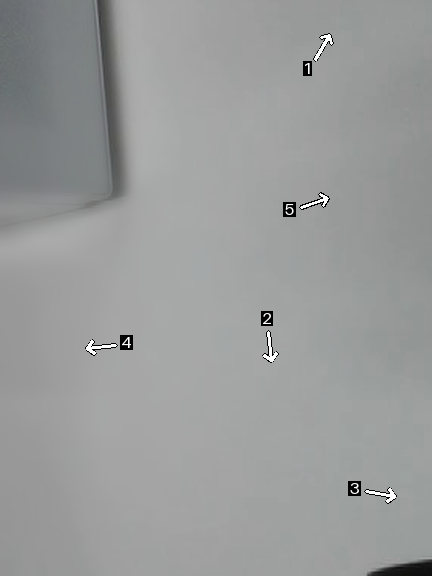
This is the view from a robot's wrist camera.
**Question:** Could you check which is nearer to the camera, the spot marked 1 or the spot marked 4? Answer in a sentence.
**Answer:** Between the spot marked 4 and the spot marked 1, the nearer to the camera turns out to be the spot marked 1.

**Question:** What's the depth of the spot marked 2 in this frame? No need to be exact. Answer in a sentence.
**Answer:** Looking through the camera, the spot marked 2 is about 38 centimetres away.

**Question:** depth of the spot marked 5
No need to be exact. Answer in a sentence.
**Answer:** From the look of it, the spot marked 5 is 35 centimetres from the camera.

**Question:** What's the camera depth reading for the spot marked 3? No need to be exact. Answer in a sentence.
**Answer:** The distance between the lens and the spot marked 3 is 34 centimetres.

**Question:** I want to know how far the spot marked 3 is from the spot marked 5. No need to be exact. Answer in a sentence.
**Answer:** The segment joining the spot marked 3 and the spot marked 5 has a length of 11 centimetres.

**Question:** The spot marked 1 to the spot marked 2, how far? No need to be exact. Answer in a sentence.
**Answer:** Measured in 3D, the distance from the spot marked 1 to the spot marked 2 is 13 centimetres.

